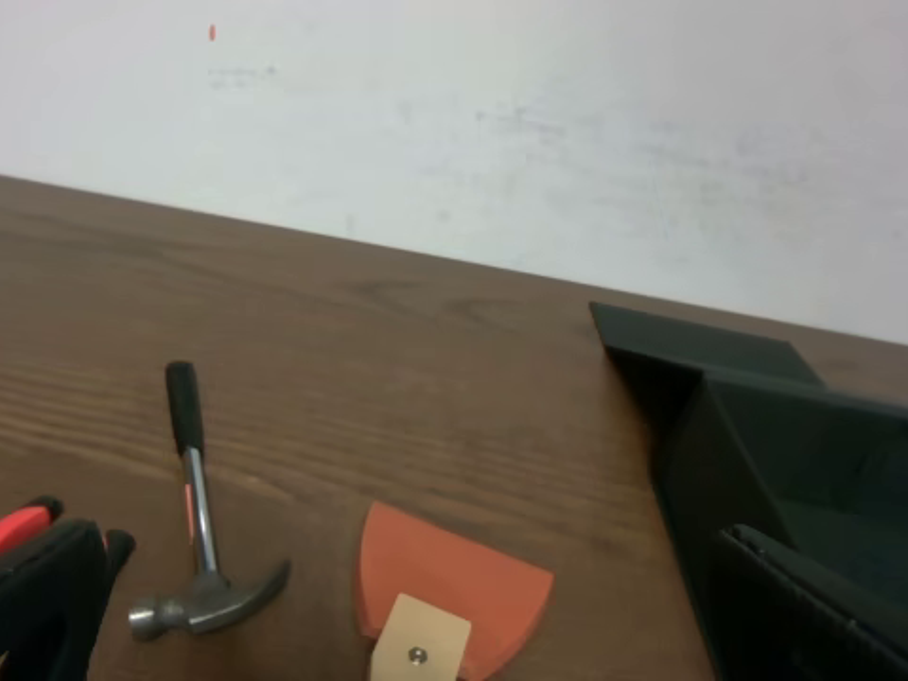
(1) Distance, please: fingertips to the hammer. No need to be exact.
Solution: 0.19 m
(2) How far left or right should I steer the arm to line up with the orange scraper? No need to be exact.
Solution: Right: 0.03 m
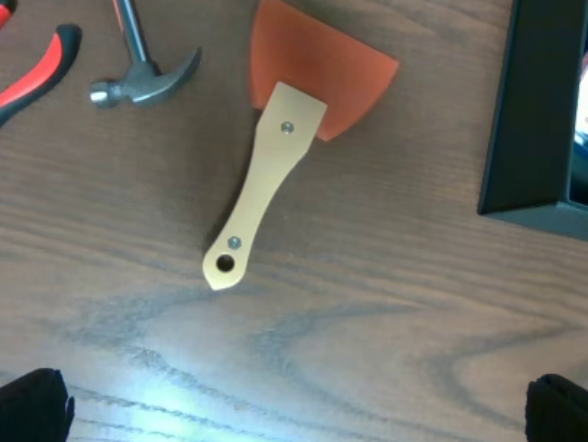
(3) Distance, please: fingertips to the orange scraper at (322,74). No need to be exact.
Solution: 0.24 m
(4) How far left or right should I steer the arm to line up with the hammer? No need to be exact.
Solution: Left: 0.09 m
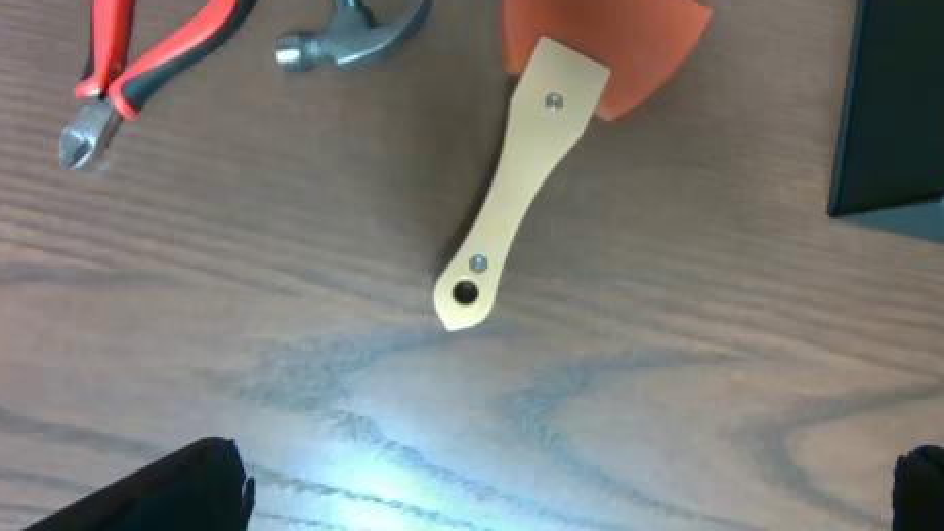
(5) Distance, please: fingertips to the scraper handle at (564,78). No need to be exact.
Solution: 0.21 m
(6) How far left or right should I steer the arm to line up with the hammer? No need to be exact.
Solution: Left: 0.09 m
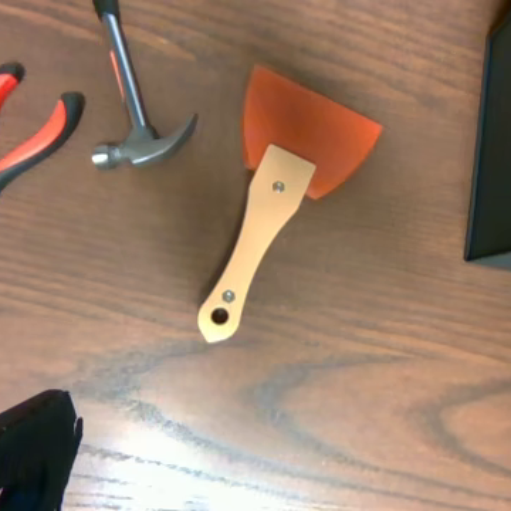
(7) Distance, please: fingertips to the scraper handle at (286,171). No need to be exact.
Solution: 0.22 m
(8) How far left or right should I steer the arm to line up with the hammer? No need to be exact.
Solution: Left: 0.10 m
